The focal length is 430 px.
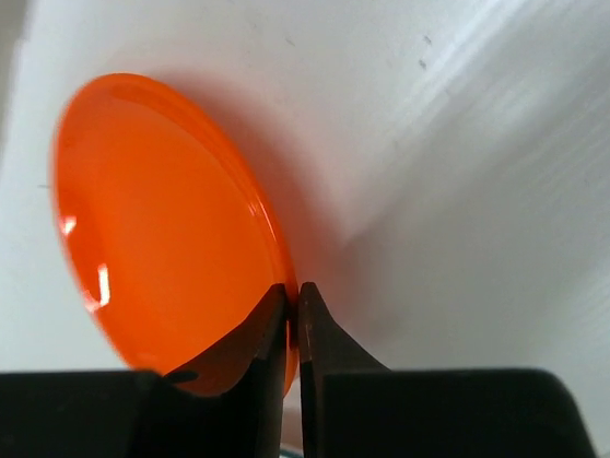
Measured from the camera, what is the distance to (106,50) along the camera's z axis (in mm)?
187

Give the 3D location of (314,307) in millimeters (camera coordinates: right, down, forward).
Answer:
(2, 21, 115)

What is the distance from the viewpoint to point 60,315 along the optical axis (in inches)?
11.00

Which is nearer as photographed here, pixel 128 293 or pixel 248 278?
pixel 248 278

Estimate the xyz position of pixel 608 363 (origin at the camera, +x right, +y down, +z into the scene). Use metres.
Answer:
(0.095, 0.042, 0.132)

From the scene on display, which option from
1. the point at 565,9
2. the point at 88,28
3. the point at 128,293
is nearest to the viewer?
the point at 565,9

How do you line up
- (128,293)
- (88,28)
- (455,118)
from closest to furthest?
(455,118) < (88,28) < (128,293)

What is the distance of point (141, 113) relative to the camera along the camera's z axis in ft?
0.568

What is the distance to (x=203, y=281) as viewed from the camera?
0.191 meters

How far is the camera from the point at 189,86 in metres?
0.173

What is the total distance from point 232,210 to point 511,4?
0.113m

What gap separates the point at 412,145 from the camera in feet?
0.458

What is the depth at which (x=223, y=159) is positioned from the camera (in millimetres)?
162

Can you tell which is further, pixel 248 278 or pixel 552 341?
pixel 248 278

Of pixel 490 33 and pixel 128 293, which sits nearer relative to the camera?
pixel 490 33

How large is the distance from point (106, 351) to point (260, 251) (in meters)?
0.160

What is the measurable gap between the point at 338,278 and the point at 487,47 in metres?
0.093

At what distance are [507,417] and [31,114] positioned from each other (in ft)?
0.855

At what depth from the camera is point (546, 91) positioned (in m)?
0.118

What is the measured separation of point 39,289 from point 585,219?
302mm

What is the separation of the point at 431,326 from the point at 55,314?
0.245 metres

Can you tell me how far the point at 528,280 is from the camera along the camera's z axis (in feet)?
0.446

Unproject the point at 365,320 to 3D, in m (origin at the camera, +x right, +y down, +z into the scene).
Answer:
(0.024, 0.036, 0.170)
